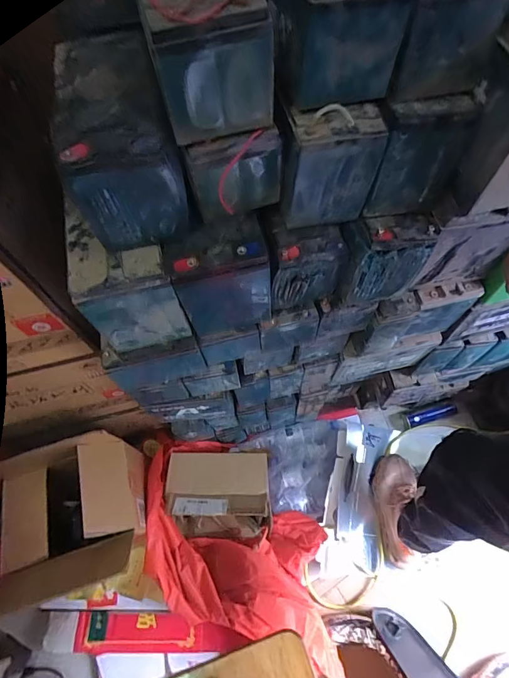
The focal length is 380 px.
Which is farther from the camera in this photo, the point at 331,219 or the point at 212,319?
the point at 212,319

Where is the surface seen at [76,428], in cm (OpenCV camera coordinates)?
(-46.3, 23.4, 98.9)

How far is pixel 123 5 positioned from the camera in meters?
0.40

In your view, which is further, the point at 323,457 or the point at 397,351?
the point at 323,457

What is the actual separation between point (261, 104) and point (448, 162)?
24.3 centimetres

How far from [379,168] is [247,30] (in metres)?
0.21

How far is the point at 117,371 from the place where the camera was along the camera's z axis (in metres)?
0.59

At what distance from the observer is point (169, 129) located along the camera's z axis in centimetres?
35.6

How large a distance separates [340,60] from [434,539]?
2.899 feet

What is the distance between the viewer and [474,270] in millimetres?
614

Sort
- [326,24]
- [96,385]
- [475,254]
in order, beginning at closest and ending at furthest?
[326,24] < [475,254] < [96,385]

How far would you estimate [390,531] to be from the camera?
1034mm

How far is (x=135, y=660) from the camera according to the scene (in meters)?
0.97

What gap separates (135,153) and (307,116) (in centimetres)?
17.8

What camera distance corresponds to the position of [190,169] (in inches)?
15.25

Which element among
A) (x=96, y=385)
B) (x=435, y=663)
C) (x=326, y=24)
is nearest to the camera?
(x=326, y=24)

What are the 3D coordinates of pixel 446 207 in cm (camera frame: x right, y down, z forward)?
(25.0, -17.2, 49.6)

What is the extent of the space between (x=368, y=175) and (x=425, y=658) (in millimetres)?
1082

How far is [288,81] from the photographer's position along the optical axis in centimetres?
38.2

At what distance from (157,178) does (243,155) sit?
9.1 centimetres

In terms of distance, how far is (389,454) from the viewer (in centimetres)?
116.6

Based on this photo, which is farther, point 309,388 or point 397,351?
point 309,388

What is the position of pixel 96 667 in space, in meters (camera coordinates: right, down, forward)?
(-0.403, 0.840, 0.971)
